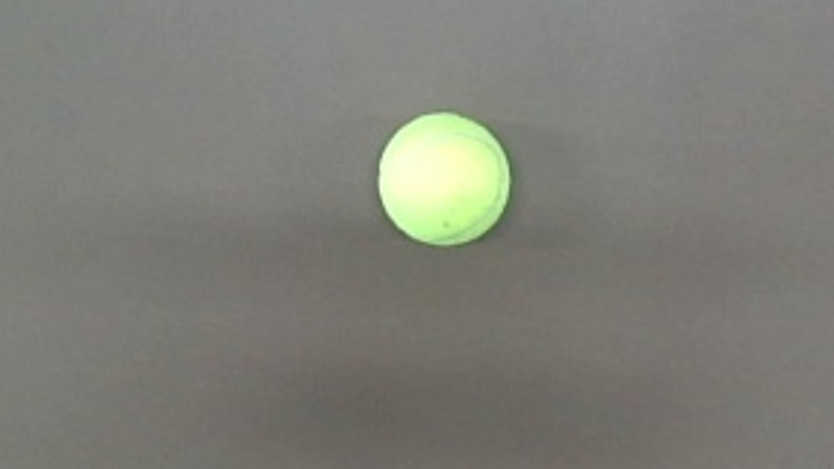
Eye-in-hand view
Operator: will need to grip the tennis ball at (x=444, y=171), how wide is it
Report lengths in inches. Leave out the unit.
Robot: 2.5
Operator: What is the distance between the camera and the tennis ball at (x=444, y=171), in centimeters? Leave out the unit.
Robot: 54.1
